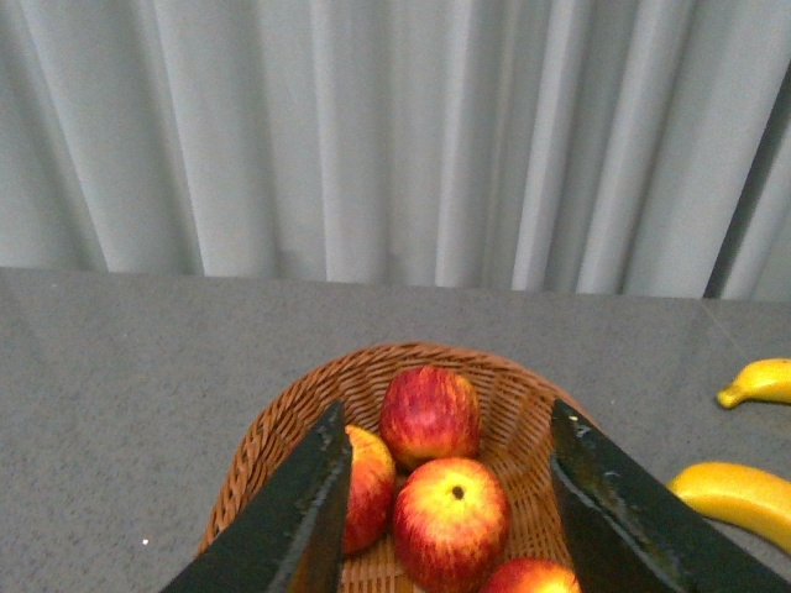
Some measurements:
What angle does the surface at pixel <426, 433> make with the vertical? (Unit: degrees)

44

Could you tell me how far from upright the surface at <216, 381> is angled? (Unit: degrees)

90

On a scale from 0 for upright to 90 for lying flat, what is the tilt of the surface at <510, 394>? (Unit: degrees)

26

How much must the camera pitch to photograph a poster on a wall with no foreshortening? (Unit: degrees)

29

